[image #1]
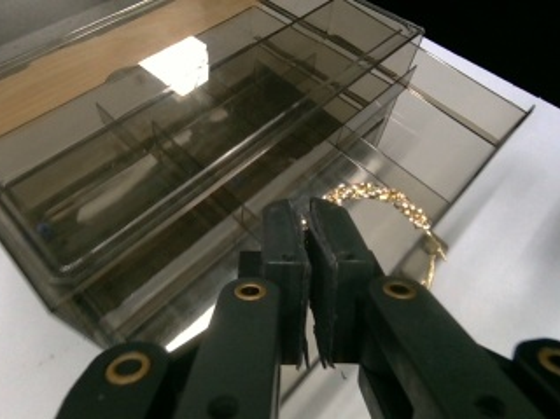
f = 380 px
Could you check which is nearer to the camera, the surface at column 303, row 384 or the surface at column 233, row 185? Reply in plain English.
Should be the surface at column 233, row 185.

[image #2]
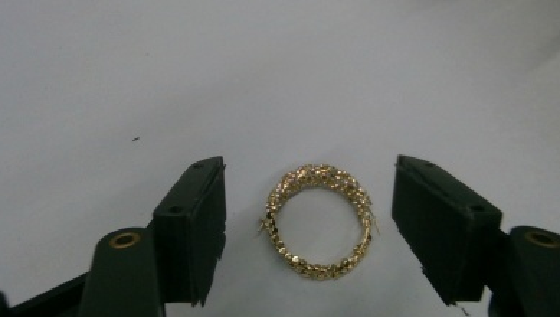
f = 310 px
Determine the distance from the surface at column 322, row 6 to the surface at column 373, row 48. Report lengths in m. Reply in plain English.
0.047 m

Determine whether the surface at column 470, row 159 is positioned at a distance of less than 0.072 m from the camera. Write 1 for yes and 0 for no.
0

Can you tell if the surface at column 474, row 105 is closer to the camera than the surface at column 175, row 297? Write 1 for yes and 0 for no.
0

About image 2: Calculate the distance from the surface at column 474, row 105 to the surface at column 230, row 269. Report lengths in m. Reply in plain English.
0.154 m or so.

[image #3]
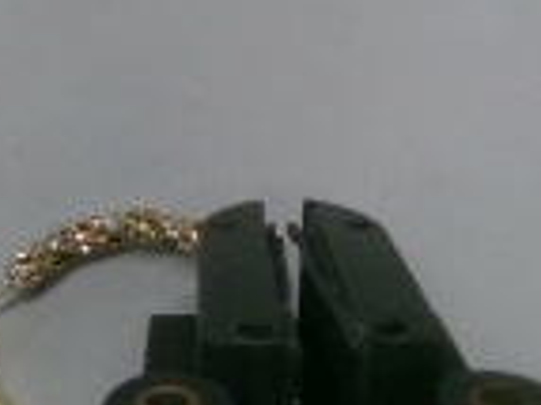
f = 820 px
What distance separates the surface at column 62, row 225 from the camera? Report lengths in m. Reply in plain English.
About 0.119 m.

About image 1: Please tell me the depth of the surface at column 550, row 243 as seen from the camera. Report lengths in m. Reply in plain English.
0.277 m or so.

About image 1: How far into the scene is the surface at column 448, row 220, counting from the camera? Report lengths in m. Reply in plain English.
Estimated at 0.280 m.

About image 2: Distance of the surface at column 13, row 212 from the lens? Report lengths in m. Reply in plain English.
It's about 0.130 m away.

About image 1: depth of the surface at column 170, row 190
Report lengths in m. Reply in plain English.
That's 0.152 m.

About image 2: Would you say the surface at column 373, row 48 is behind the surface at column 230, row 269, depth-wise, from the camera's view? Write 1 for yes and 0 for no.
1

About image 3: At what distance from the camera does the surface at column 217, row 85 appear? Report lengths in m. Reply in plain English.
Close to 0.131 m.

